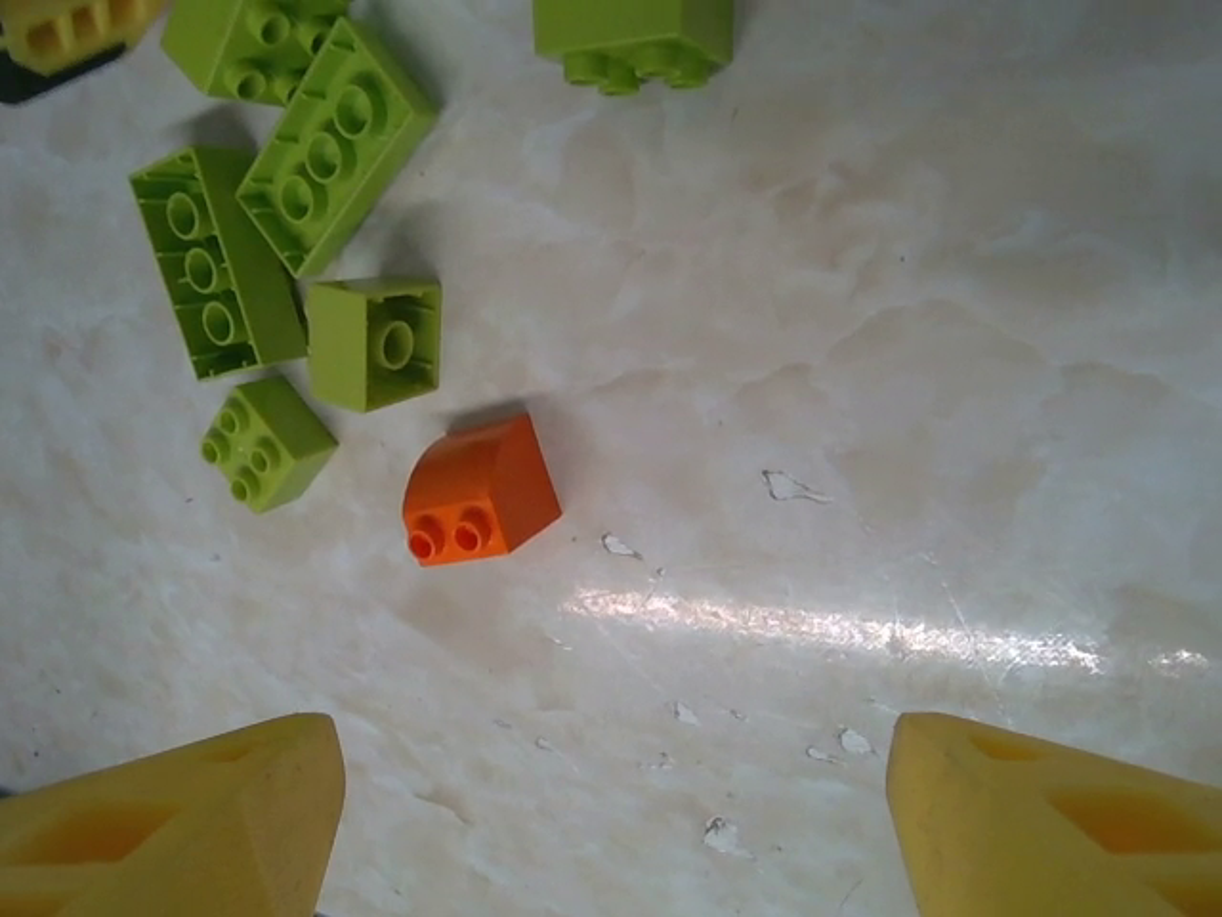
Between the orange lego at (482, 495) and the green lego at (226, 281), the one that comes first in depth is the orange lego.
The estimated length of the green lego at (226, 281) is 63 mm.
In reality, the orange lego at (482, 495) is 41 mm wide.
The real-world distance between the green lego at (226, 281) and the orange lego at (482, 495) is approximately 109 mm.
